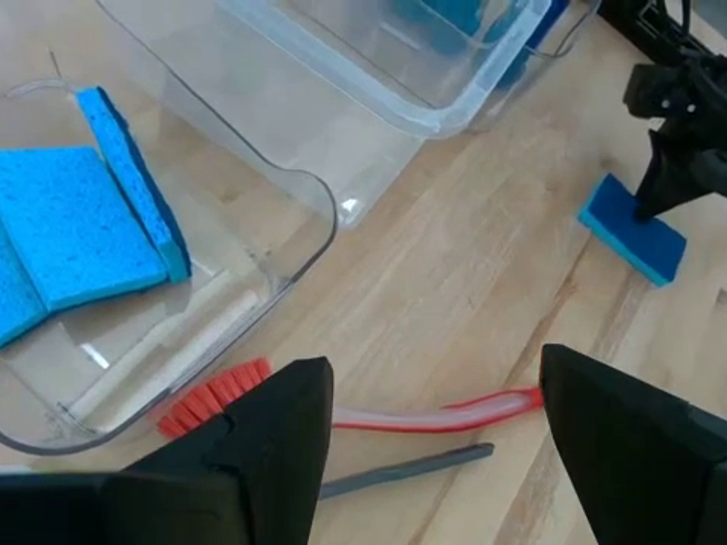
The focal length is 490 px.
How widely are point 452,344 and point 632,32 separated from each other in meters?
0.504

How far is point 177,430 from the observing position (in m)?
0.270

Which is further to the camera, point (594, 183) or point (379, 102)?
point (594, 183)

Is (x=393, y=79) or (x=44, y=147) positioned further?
(x=393, y=79)

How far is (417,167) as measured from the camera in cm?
41.4

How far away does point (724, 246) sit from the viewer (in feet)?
1.621

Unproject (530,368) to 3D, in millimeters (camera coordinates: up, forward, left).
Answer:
(-73, 367, -128)

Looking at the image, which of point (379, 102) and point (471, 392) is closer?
point (379, 102)

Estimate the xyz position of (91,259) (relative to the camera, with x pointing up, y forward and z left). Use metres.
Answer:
(0.007, 0.274, 0.148)

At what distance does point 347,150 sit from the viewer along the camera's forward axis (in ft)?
1.311

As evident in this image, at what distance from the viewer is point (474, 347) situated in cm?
36.1

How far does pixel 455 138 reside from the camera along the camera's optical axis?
44.1cm

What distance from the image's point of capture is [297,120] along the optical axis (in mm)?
397

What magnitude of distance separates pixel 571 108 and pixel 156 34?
1.311 feet

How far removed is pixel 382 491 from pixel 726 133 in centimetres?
37.1

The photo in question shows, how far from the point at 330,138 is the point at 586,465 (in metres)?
0.353

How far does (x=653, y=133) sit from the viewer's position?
0.433m

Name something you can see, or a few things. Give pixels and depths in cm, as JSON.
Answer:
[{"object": "sponges", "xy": [43, 235], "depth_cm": 27.0}, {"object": "red brush", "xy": [383, 412], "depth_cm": 30.7}, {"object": "lone sponge", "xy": [632, 229], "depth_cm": 44.6}]
